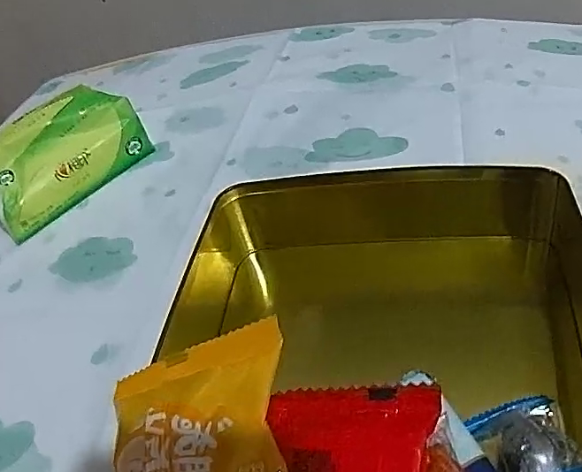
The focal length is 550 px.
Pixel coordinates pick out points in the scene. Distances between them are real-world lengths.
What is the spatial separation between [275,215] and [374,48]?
0.298m

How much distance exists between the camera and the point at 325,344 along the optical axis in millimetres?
258

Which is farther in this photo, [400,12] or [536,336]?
[400,12]

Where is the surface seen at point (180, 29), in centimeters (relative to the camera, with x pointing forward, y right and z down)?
(129.0, -27.0, -52.9)

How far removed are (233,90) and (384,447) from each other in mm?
408

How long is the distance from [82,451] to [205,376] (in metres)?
0.118

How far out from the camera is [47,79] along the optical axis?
144.8 centimetres

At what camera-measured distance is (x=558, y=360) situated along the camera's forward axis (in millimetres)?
222

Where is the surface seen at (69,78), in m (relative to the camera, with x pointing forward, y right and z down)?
(0.689, -0.298, -0.229)

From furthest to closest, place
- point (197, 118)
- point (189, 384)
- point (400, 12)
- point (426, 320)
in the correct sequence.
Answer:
point (400, 12) → point (197, 118) → point (426, 320) → point (189, 384)

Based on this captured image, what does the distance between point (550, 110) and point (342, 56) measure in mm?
209

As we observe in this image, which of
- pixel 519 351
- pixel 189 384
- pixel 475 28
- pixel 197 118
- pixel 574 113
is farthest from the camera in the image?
pixel 475 28

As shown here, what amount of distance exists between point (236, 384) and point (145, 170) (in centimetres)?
29.3

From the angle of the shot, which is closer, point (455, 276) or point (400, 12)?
point (455, 276)

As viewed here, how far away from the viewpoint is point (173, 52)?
0.635 metres

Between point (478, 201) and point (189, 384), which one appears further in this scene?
point (478, 201)

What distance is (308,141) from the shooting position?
40.0 cm

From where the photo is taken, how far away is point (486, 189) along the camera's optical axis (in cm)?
25.8

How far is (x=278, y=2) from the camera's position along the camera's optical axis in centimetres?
120.1

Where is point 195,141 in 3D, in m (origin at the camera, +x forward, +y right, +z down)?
(0.439, -0.077, -0.079)

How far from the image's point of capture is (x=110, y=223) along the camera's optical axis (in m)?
0.381

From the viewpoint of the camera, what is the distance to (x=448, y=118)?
38.8cm

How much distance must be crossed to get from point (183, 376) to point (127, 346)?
12.2 centimetres
